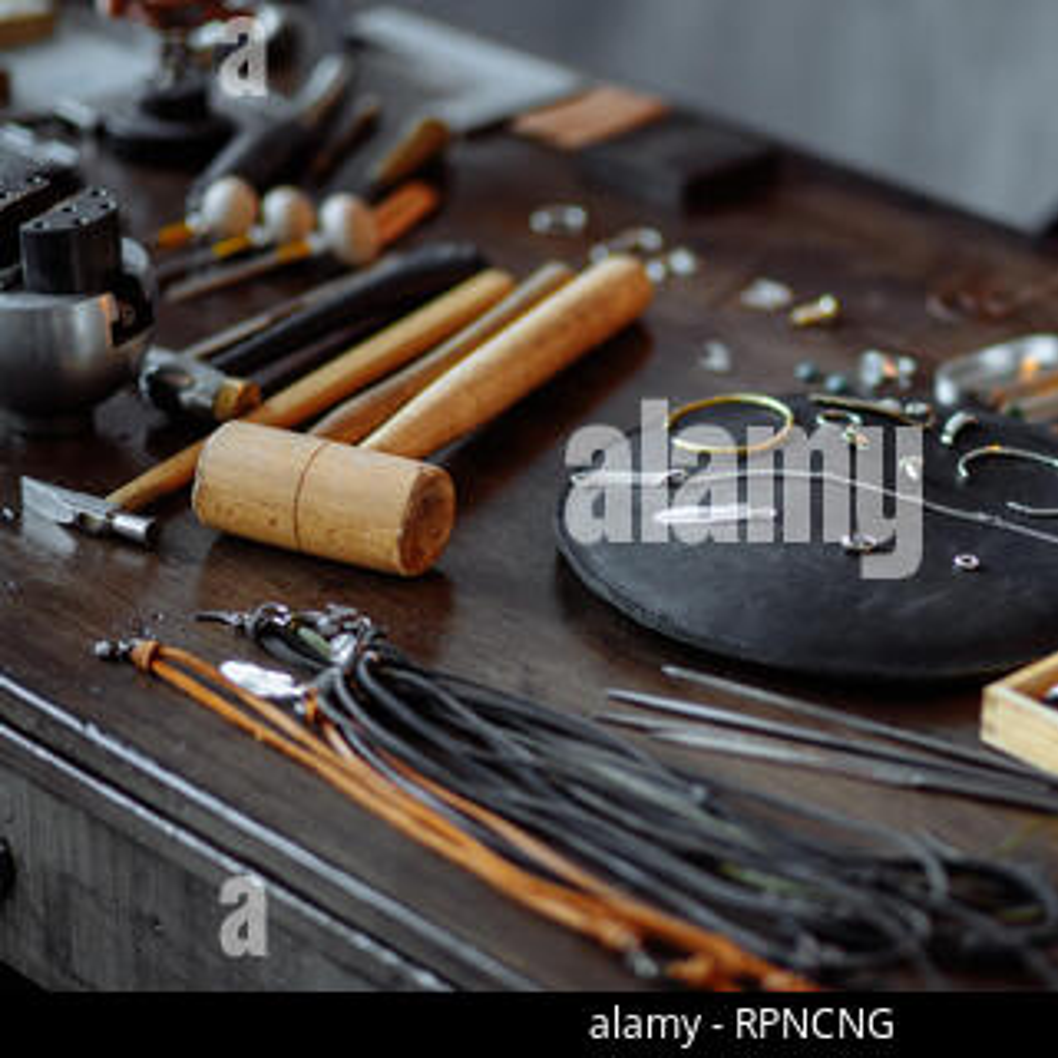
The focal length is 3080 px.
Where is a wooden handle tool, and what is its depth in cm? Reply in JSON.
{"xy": [388, 467], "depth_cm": 122.2}
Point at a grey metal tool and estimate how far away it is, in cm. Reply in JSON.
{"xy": [864, 768], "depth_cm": 111.9}
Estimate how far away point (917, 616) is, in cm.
117.5
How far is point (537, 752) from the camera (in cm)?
111.7
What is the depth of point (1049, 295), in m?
1.537
